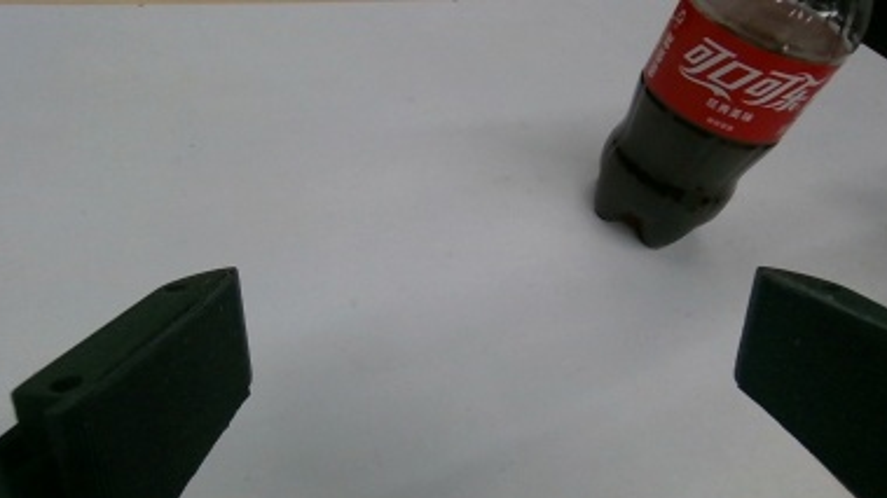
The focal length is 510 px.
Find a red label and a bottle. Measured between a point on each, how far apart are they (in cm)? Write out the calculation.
Red label: pixel (738, 87), depth ~ 17.8 cm
Bottle: pixel (750, 52), depth ~ 17.0 cm
Offset in the image plane ~ 0.9 cm
Depth offset = 17.8 - 17.0 = 0.8 cm
Total distance = sqrt(offset in the image plane**2 + depth offset**2) = sqrt(0.9**2 + 0.8**2) = 1.2 cm
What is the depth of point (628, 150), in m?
0.221
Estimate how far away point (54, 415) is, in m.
0.053
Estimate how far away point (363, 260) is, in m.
0.206
